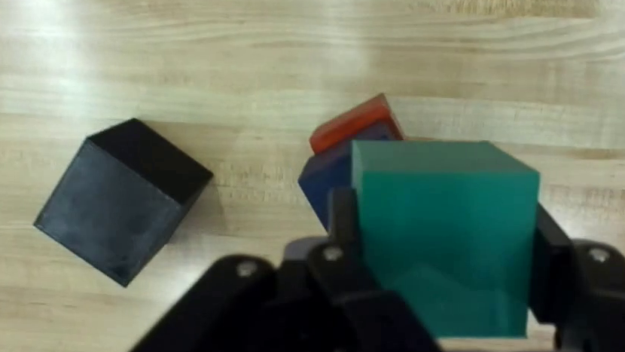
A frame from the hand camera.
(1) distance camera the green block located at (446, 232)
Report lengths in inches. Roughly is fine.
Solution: 5 in
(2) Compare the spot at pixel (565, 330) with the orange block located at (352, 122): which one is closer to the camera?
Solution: the spot at pixel (565, 330)
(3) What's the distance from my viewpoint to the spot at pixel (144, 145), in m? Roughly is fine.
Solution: 0.35 m
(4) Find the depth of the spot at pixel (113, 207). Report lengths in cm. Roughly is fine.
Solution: 32 cm
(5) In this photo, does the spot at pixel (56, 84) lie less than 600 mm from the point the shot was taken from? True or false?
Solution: true
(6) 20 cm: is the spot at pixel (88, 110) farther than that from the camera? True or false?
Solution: true
